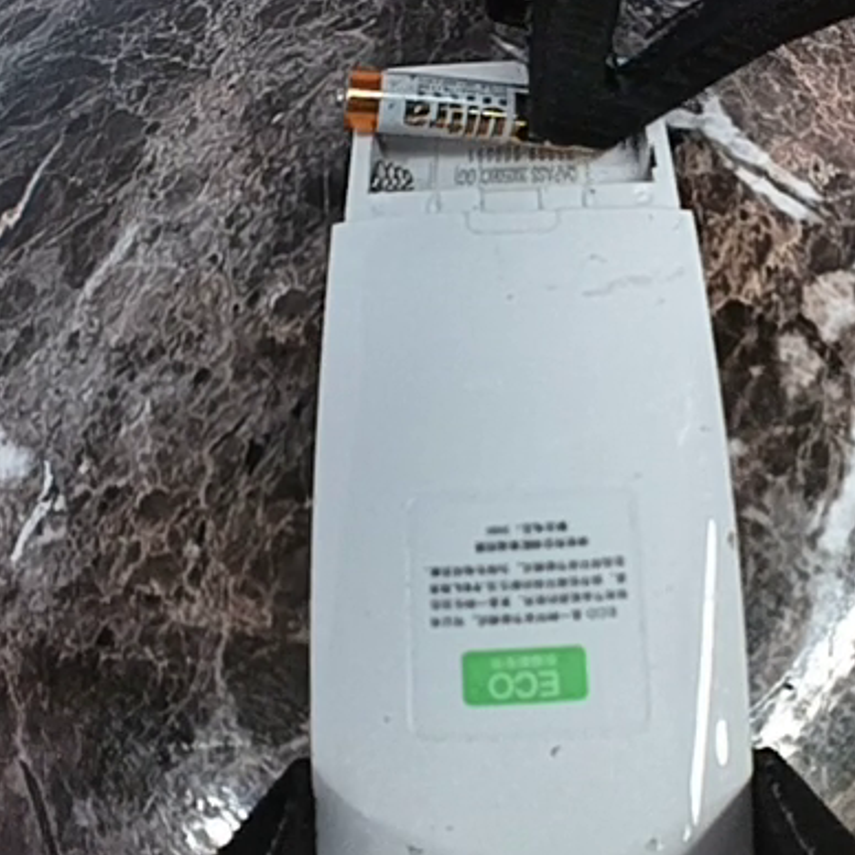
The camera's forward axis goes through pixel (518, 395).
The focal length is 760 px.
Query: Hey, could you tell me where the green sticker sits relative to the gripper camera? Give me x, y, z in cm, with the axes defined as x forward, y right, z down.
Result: (8.6, -0.2, 3.3)
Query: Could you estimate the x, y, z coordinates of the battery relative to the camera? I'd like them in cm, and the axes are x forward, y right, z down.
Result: (11.2, -2.1, -4.6)
